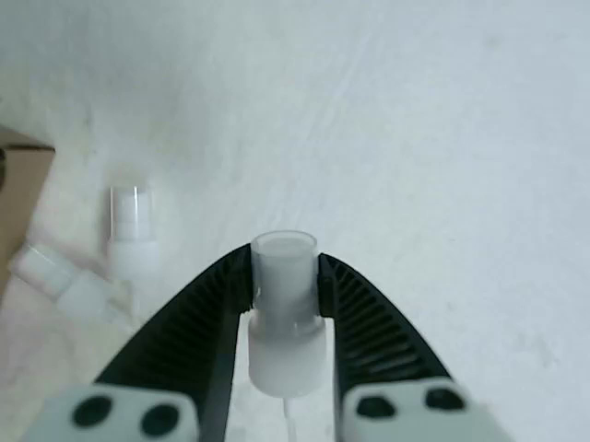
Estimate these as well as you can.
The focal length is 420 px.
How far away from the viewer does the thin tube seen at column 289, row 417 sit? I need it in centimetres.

22.6

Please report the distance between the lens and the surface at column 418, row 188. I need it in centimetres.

22.9

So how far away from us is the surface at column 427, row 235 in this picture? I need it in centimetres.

23.3

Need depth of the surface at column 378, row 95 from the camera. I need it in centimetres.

21.9

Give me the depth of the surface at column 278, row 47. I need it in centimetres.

20.6

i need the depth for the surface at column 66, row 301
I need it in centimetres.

19.8

